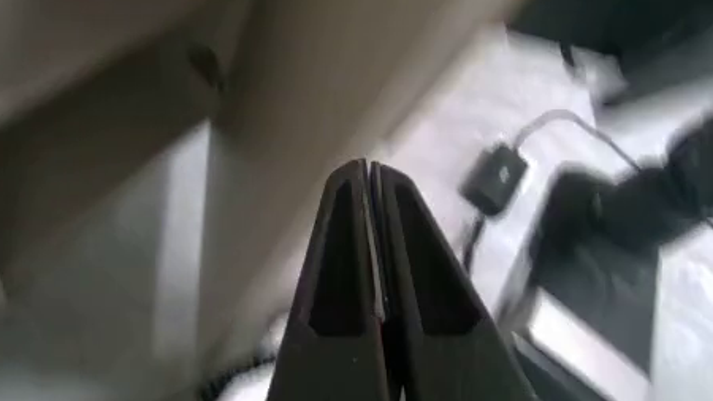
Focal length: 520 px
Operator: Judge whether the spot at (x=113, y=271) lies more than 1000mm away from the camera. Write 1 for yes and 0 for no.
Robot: 0
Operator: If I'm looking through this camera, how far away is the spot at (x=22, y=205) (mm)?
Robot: 552
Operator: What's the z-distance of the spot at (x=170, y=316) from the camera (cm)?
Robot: 71.9
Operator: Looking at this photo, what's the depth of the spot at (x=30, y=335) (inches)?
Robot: 24.2
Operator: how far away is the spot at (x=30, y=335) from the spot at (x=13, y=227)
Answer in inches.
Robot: 6.4
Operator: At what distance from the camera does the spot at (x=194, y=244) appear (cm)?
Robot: 78.4
